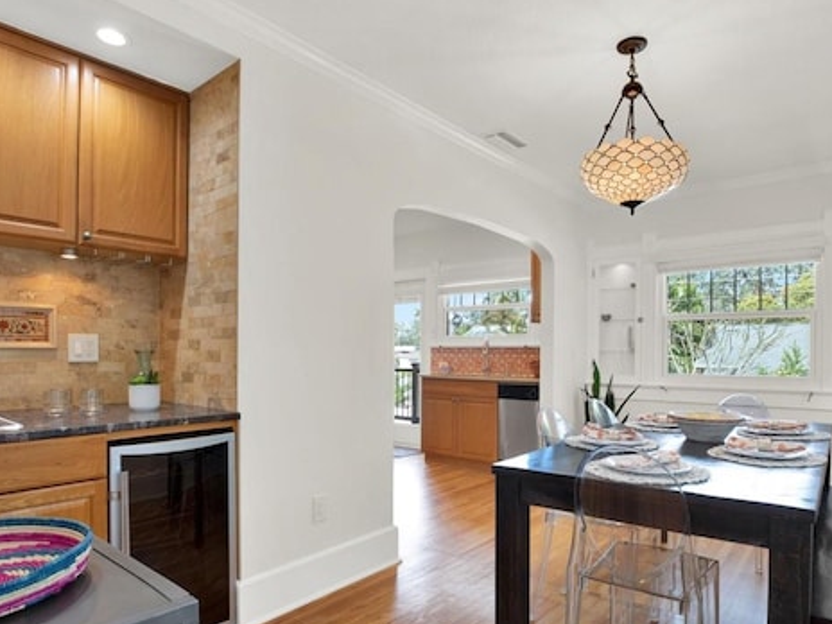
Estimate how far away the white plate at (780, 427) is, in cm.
258.0
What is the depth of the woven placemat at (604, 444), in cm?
223.6
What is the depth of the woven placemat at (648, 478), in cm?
175.5
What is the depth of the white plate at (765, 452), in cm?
206.4
